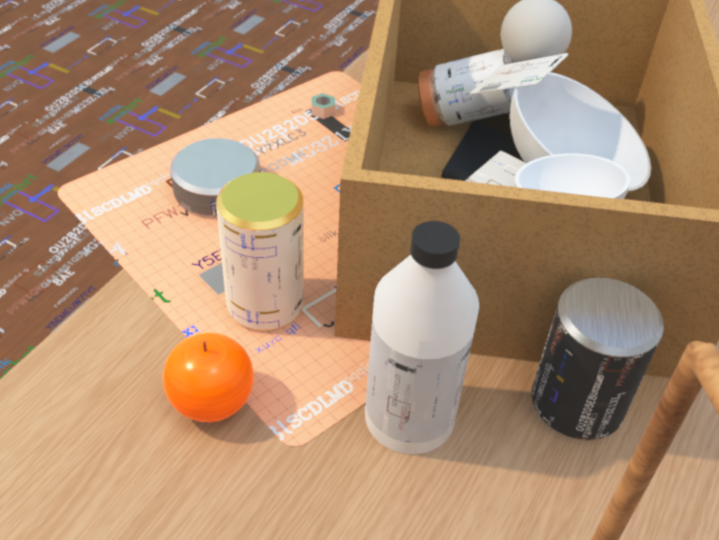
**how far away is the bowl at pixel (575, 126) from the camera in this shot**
0.856 meters

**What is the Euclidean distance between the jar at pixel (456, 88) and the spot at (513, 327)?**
0.300 meters

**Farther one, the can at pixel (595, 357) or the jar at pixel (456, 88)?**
The jar

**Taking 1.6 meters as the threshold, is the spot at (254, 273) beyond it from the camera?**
No

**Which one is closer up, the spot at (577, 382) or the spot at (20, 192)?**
The spot at (577, 382)

